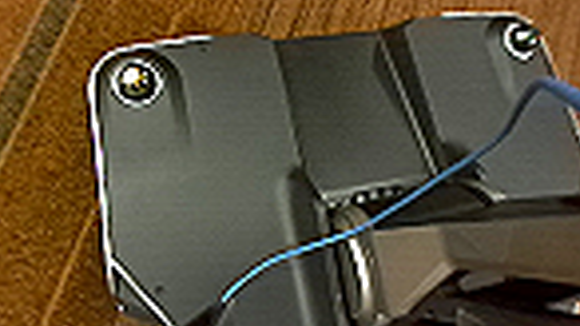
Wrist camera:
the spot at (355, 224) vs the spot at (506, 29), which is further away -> the spot at (506, 29)
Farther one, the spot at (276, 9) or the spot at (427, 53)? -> the spot at (276, 9)
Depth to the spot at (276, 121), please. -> ~43.8 cm
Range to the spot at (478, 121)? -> ~50.0 cm
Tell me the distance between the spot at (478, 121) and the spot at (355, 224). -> ~27.6 cm
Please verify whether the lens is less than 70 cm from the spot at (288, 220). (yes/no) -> yes
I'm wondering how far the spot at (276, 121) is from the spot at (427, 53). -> ~24.1 cm
